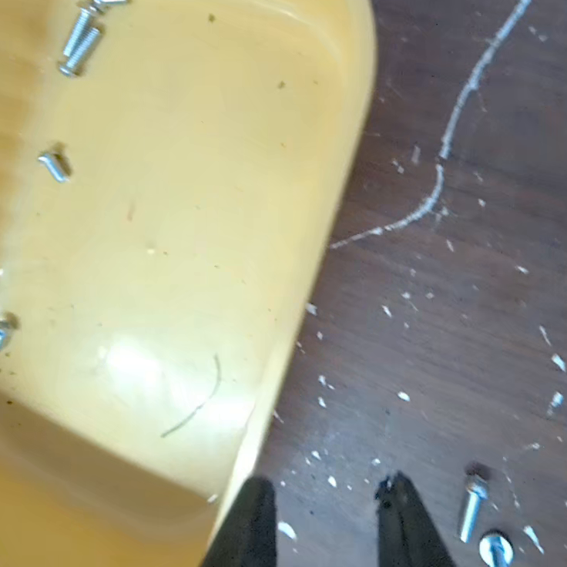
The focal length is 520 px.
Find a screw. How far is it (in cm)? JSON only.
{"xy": [474, 481], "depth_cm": 20.0}
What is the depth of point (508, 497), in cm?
20.2
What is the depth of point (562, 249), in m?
0.197
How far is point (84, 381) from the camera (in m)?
0.233
